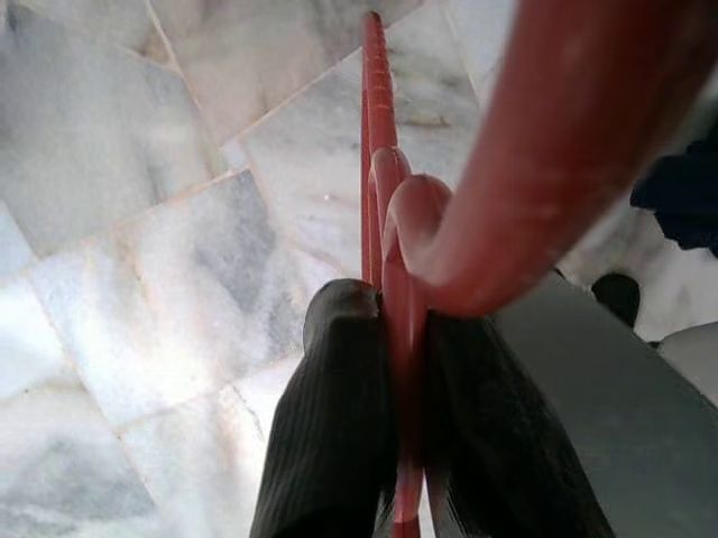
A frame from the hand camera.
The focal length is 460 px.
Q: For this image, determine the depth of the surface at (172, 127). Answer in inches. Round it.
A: 24 inches
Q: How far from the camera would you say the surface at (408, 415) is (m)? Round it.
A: 0.07 meters
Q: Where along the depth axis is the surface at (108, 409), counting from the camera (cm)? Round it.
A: 69 centimeters
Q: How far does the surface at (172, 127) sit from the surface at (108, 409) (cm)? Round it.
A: 43 centimeters
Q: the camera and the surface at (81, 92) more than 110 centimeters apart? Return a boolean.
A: false
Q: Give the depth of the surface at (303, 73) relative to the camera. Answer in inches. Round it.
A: 24 inches
